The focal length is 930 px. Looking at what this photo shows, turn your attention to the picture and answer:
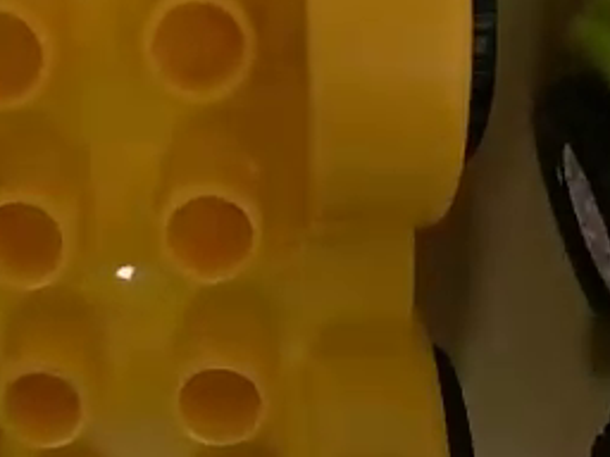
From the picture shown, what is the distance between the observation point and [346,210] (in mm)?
72

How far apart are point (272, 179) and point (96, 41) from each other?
0.018 metres

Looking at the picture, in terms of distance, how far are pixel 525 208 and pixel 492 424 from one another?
1.09 inches

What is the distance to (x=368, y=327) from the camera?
0.275 ft

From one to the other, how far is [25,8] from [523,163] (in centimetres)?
5.9

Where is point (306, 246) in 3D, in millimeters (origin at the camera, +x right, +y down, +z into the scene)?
(0, 1, 80)

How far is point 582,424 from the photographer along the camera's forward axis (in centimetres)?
11.8

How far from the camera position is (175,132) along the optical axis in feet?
0.243

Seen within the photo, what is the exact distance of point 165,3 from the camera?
67 mm

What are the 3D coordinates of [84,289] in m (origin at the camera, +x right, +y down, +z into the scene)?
(-0.019, 0.005, 0.081)

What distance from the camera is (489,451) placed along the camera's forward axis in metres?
0.119

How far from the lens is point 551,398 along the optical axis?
0.117 metres

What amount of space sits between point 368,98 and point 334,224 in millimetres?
13

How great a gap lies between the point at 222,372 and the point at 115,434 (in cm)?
1.2

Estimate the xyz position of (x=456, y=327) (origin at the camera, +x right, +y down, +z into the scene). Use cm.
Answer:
(1.7, 1.1, 11.2)

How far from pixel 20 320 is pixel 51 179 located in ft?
0.052

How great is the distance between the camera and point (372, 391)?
0.267 feet

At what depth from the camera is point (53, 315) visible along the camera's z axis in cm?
8.1
